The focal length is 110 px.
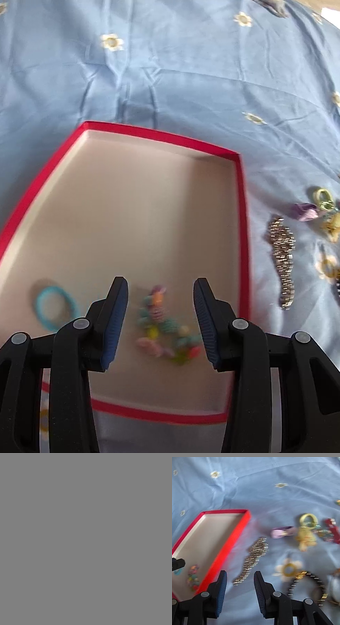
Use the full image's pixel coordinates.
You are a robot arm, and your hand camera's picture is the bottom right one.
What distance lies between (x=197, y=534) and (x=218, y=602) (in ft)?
1.067

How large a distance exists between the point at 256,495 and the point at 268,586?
0.330 m

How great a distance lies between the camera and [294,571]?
16.9 centimetres

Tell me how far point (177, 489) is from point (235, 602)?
75.5cm

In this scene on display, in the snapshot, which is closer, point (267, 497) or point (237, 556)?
point (237, 556)

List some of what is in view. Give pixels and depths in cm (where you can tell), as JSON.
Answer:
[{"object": "silver link bracelet", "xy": [252, 558]}, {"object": "black-and-gold bracelet", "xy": [307, 583]}, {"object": "tray", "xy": [225, 548], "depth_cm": 22.5}, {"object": "purple clip", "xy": [282, 531], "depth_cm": 20.6}, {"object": "red clip", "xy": [333, 530]}, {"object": "flower tie", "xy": [288, 568]}]

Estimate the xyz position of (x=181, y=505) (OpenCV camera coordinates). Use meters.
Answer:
(-0.487, -0.248, 0.576)

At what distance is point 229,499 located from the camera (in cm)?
41.6

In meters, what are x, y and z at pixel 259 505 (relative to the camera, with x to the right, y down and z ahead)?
(0.013, -0.104, 0.309)

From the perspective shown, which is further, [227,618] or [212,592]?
[227,618]

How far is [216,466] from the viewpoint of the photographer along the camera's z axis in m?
0.433

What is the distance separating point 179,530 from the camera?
1.464 ft

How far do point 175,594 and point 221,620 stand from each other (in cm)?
16.3

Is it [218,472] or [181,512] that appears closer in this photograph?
[218,472]

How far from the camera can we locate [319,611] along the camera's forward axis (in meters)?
0.060

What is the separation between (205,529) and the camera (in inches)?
13.23

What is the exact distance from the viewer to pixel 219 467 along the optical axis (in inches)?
17.15

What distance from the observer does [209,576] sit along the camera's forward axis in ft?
0.623
